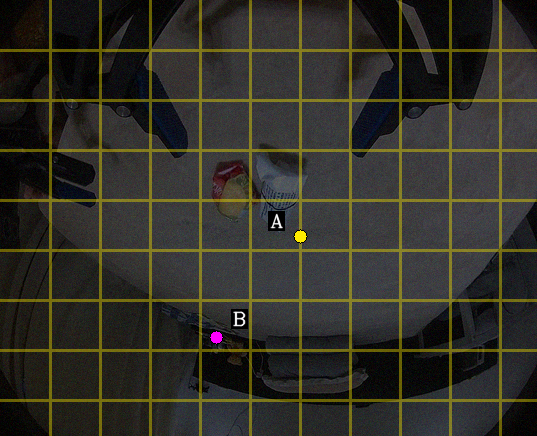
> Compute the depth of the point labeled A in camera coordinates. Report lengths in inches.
Close to 11.0 in.
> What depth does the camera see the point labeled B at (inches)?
The point labeled B sits about 65.9 in away.
